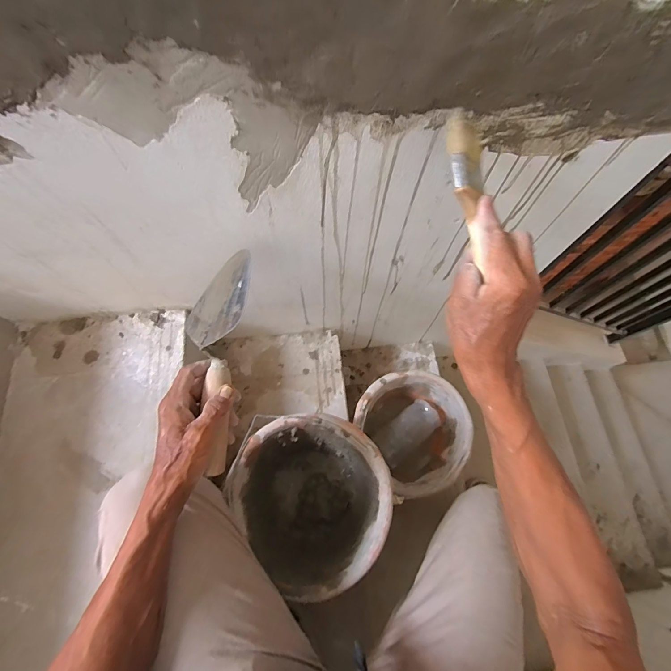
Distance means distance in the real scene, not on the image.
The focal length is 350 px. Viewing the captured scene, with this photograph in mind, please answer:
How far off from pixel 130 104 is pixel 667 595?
1.788m

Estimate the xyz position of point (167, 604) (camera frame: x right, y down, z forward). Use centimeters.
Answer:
(-17.4, 27.9, 35.9)

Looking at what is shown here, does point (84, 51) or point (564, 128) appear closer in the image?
point (84, 51)

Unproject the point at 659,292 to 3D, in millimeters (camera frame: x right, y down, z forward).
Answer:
(960, -126, 1026)

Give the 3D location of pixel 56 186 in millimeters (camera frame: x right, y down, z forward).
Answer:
(-286, -152, 355)

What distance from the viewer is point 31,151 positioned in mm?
317

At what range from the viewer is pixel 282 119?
0.317m

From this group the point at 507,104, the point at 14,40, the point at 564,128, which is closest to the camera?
the point at 14,40

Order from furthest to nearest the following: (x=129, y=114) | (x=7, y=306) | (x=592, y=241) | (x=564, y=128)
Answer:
(x=592, y=241) > (x=7, y=306) > (x=564, y=128) > (x=129, y=114)

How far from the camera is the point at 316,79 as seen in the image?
0.287 m

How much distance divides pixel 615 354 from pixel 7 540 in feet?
6.597

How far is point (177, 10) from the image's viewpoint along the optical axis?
0.233 meters

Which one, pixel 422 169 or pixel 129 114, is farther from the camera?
pixel 422 169

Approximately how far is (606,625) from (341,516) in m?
0.421

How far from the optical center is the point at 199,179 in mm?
367

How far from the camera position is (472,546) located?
51.5cm

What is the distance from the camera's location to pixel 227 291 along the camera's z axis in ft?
1.372

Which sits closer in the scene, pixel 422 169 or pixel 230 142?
pixel 230 142

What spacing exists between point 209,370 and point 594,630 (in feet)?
1.368

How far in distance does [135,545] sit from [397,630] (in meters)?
0.362

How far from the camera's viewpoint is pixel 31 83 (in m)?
0.263

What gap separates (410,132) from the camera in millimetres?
343

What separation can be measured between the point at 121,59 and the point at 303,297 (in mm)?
412
